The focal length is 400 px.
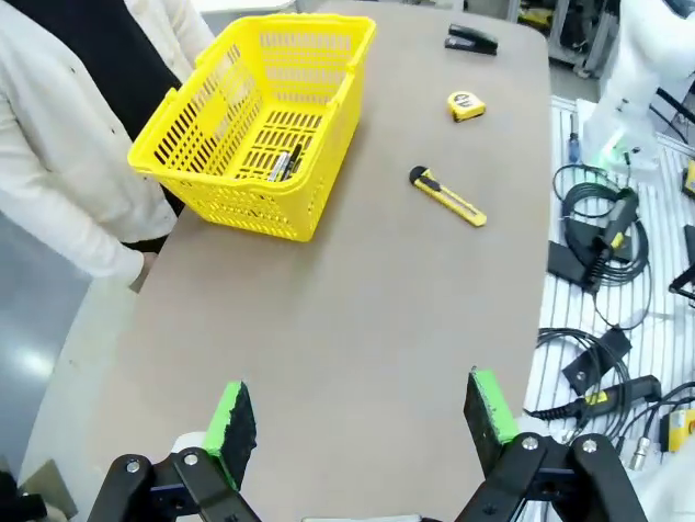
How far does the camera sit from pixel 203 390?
19.84 inches

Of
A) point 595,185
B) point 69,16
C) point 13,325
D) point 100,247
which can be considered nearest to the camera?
point 69,16

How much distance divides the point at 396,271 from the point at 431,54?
1.723ft

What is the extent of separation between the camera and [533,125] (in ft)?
2.169

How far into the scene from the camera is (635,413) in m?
0.527

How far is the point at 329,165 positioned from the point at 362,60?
0.530ft

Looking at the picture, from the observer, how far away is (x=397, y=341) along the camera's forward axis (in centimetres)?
51.3

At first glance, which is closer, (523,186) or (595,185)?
(523,186)

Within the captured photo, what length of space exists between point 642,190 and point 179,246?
99.2cm

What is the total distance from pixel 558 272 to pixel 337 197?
1.418 feet

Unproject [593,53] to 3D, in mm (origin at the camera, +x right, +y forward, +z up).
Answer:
(1497, 1842, 1266)

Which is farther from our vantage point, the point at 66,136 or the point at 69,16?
the point at 66,136

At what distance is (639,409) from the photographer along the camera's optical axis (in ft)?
1.732

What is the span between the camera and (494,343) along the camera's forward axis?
499 millimetres

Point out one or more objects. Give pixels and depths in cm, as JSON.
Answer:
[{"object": "marker", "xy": [284, 162], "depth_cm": 65.4}, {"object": "tape measure", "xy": [466, 106], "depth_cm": 66.3}, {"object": "basket", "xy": [262, 122], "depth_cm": 70.7}]

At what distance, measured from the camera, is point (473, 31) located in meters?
0.735

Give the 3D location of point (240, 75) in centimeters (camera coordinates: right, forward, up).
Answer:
(-18.5, 62.2, 32.4)

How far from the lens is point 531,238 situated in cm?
56.1
